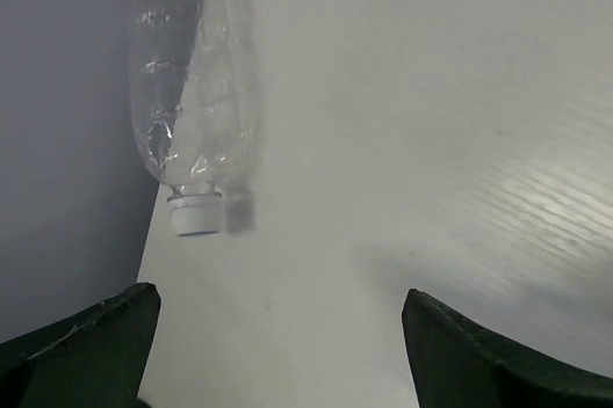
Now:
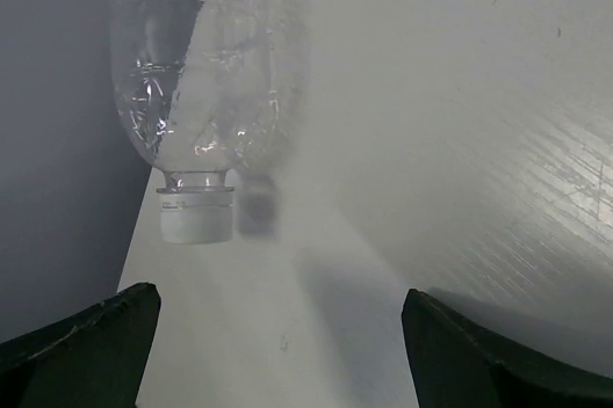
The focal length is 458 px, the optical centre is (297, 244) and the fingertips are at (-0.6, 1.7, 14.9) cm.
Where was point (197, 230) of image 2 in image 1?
[198, 223]
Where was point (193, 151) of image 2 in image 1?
[190, 173]
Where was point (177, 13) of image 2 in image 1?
[174, 79]
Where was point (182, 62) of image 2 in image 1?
[179, 108]
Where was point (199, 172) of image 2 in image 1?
[196, 182]
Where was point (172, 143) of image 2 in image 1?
[174, 165]
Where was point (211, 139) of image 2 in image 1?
[202, 164]
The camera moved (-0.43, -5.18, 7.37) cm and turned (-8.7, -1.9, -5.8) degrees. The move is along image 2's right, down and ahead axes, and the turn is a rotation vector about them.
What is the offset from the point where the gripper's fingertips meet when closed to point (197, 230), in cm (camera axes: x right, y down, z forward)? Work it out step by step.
Match in image 1: (198, 223)
Lens distortion: small
With the camera's turn undone = (198, 223) rotated by (8.7, 1.9, 5.8) degrees = (218, 143)
Shift in y = 143 - 230 = -87 px
Pixels from centre = 143 - 244 = -101 px
Depth = (focal length * move down - pixels from centre * move ahead) / shift = (458 * (-5.18) - (-101) * 7.37) / (-87) = (-2372.44 - (-744.37)) / (-87) = -1628.07 / (-87) = 18.7 cm
Right of the camera = (x - centre x) * depth / focal length = (197 - 297) * 18.7 / 458 = -4.1 cm
Down from the camera = (y - centre y) * depth / focal length = (230 - 244) * 18.7 / 458 = -0.6 cm
Offset = (right, down, depth) - fingertips = (-4.1, -0.6, 18.7) - (-0.6, 1.7, 14.9) = (-3.5, -2.3, 3.8) cm
Would the fingertips close on that exact spot? no
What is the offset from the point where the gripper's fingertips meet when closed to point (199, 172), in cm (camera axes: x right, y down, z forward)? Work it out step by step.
Match in image 1: (196, 182)
Lens distortion: small
With the camera's turn undone = (196, 182) rotated by (8.7, 1.9, 5.8) degrees = (219, 100)
Shift in y = 100 - 172 = -72 px
Pixels from centre = 100 - 244 = -144 px
Depth = (focal length * move down - pixels from centre * move ahead) / shift = (458 * (-5.18) - (-144) * 7.37) / (-72) = (-2372.44 - (-1061.28)) / (-72) = -1311.16 / (-72) = 18.2 cm
Right of the camera = (x - centre x) * depth / focal length = (199 - 297) * 18.2 / 458 = -3.9 cm
Down from the camera = (y - centre y) * depth / focal length = (172 - 244) * 18.2 / 458 = -2.9 cm
Offset = (right, down, depth) - fingertips = (-3.9, -2.9, 18.2) - (-0.6, 1.7, 14.9) = (-3.3, -4.6, 3.3) cm
Would the fingertips close on that exact spot? no
